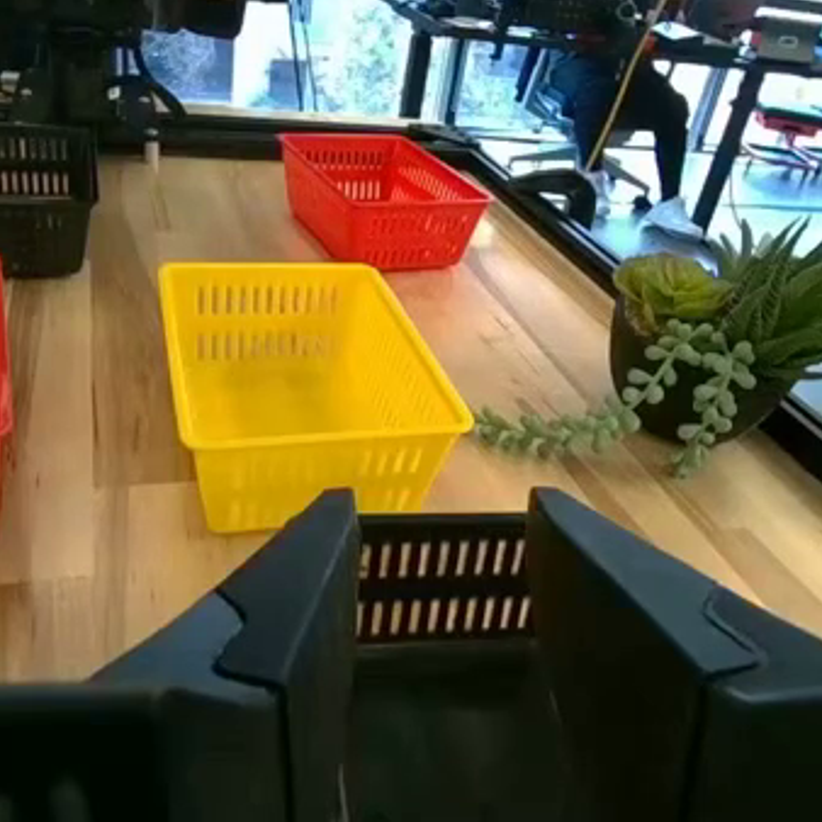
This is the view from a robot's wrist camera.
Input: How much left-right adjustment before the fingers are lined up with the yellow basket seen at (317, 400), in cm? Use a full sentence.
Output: To line the gripper up with the yellow basket seen at (317, 400), it needs to move 4.2cm left.
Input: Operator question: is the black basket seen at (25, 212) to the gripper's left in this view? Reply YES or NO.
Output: YES
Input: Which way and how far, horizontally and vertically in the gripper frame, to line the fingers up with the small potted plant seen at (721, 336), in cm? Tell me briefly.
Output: You'd move 15.9cm right and 5.8cm down.
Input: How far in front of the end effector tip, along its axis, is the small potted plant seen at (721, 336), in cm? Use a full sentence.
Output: To be level with the small potted plant seen at (721, 336), the gripper must still advance 27.7cm.
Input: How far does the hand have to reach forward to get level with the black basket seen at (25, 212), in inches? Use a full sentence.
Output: Projected onto the approach axis, the distance from the fingertips to the black basket seen at (25, 212) comes to 14.6in.
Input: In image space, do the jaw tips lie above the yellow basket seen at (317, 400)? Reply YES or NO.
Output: NO.
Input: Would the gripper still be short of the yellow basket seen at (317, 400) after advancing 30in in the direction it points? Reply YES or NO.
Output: NO
